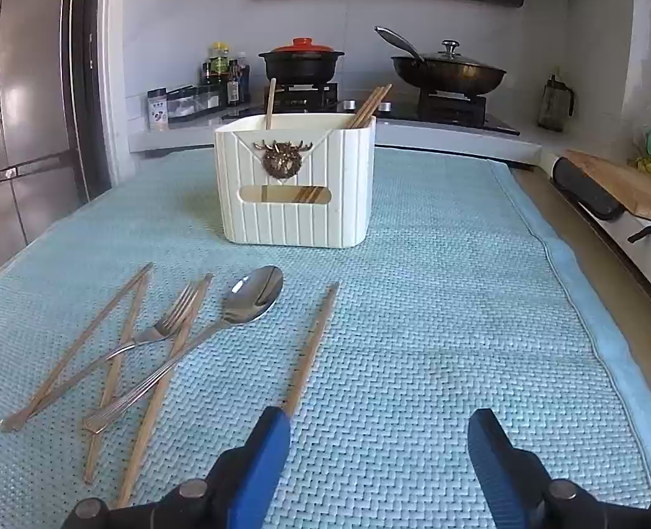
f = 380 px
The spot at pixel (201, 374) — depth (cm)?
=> Somewhere near 24.3 centimeters.
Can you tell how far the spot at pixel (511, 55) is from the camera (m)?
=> Roughly 1.061 meters from the viewpoint.
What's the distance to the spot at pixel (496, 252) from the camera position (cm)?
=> Maybe 38.5 centimeters.
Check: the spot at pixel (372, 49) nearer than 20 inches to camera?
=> No.
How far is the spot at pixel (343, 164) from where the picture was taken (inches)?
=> The camera is 13.7 inches from the spot at pixel (343, 164).
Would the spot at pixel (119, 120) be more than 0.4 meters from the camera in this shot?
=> Yes.
